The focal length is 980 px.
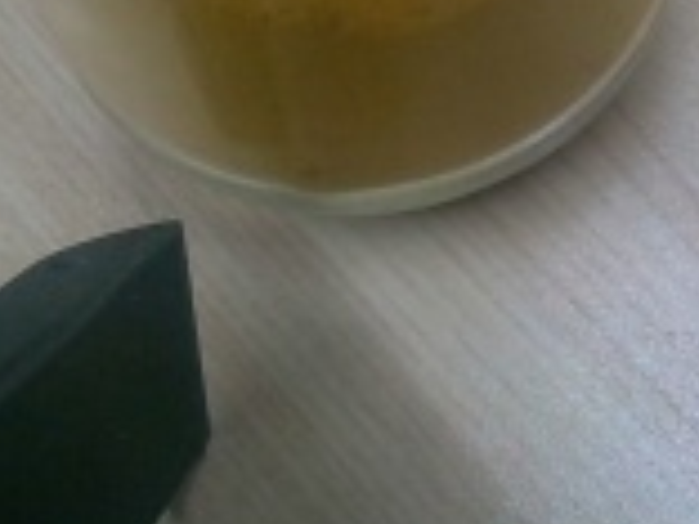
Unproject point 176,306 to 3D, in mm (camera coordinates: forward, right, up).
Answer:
(92, -14, -4)

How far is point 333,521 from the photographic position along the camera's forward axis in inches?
4.45

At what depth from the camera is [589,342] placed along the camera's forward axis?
0.370 ft

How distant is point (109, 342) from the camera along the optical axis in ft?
0.27

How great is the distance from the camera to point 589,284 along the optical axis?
115 mm

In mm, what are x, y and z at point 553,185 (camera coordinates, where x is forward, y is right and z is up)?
(122, 26, 10)

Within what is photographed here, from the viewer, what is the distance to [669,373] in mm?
109

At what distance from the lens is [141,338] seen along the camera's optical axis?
8.6cm

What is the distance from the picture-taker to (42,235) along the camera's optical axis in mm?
139

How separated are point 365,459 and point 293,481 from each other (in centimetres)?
1.2

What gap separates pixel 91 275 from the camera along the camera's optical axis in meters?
0.08

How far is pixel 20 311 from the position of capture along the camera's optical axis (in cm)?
8.0

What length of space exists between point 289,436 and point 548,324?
0.104 ft

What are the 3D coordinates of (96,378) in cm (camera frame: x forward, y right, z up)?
(8.1, -1.8, -0.9)
